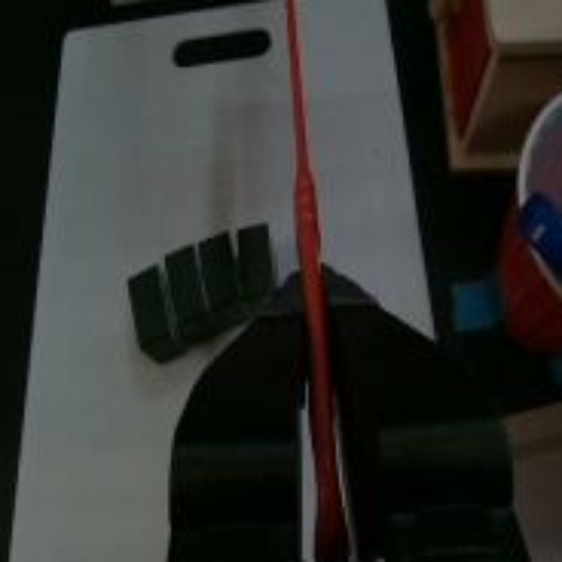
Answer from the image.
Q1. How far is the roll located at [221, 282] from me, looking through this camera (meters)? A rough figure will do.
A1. 0.29

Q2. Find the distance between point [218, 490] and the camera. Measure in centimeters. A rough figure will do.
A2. 7

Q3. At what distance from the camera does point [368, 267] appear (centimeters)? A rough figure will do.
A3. 32

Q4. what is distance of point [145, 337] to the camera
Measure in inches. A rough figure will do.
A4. 11

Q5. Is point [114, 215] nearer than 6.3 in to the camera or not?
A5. no

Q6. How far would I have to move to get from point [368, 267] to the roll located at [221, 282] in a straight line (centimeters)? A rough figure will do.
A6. 10

